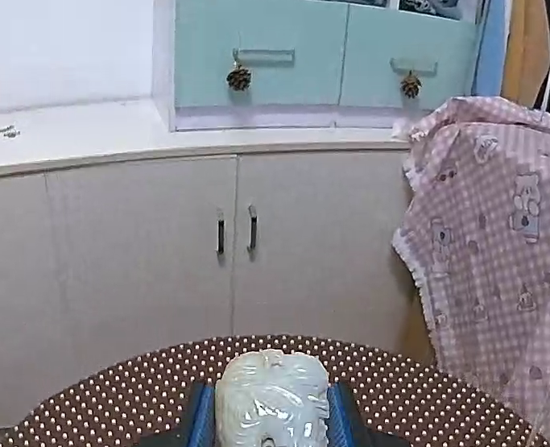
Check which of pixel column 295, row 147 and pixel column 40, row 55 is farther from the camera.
pixel column 40, row 55

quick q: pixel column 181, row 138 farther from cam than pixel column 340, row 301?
no

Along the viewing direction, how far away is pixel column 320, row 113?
109.2 centimeters

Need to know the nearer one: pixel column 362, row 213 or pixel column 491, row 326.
pixel column 491, row 326

